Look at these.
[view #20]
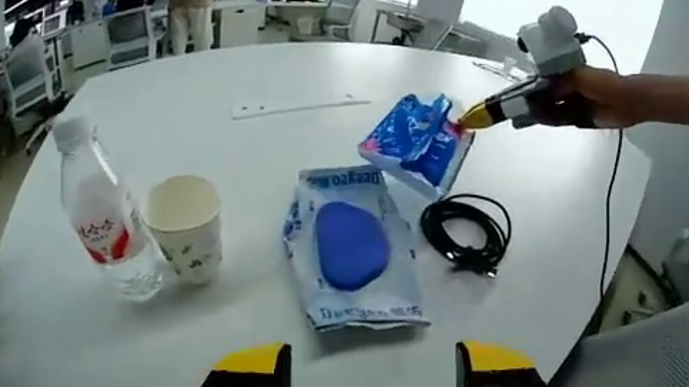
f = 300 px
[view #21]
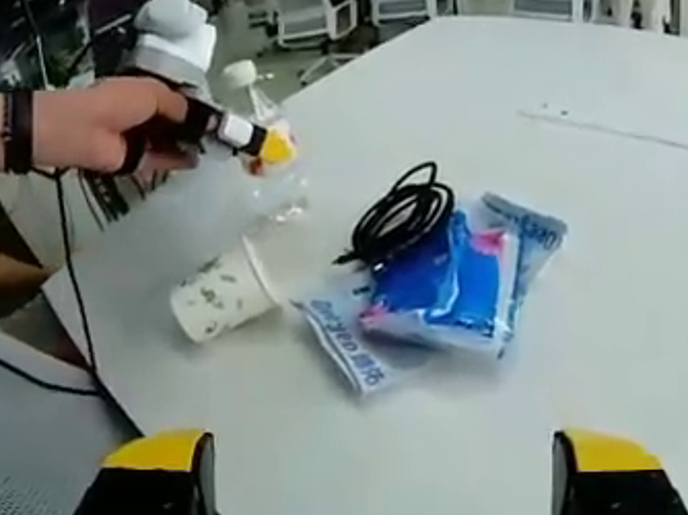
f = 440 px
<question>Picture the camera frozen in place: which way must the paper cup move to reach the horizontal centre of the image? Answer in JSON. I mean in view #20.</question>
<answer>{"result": "right"}</answer>
